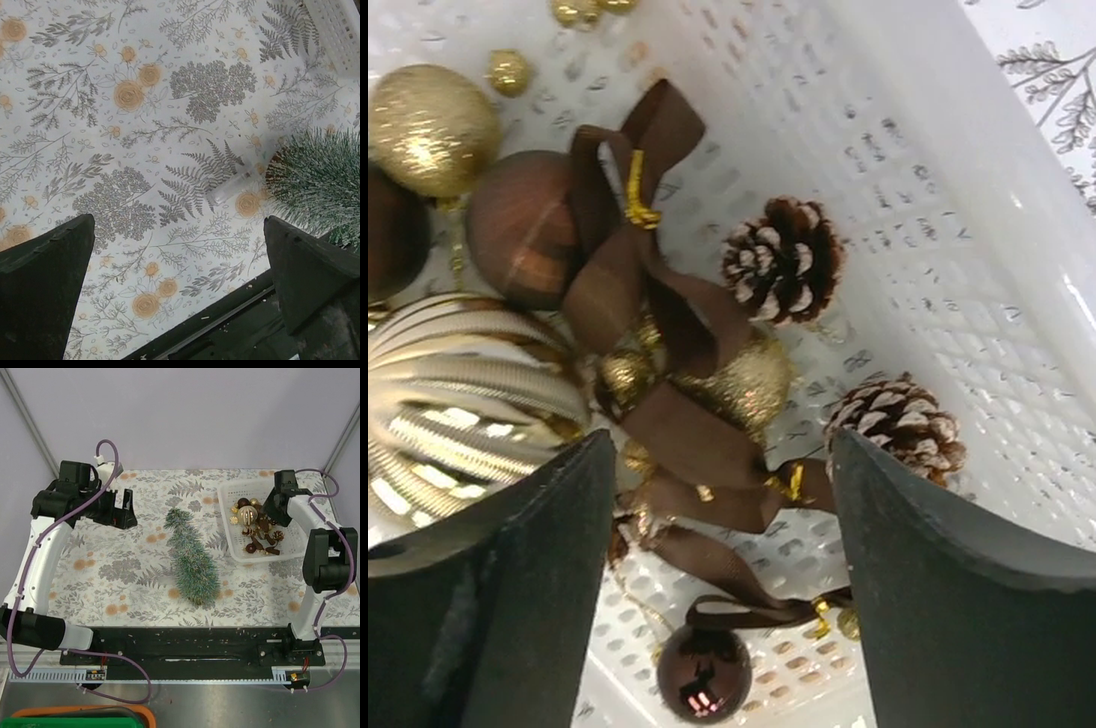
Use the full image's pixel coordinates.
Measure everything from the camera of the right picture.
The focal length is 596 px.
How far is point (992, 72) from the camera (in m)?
0.089
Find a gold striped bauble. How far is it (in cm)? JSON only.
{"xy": [449, 410], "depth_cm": 15.6}
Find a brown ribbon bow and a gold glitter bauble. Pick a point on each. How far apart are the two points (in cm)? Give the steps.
Brown ribbon bow: at (676, 433), depth ~ 17.7 cm
Gold glitter bauble: at (430, 129), depth ~ 17.1 cm
Difference across the image ~ 11.4 cm
Depth difference = 17.7 - 17.1 = 0.6 cm
Distance = sqrt(difference across the image**2 + depth difference**2) = sqrt(11.4**2 + 0.6**2) = 11.4 cm
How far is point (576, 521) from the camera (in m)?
0.109
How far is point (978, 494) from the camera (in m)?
0.213
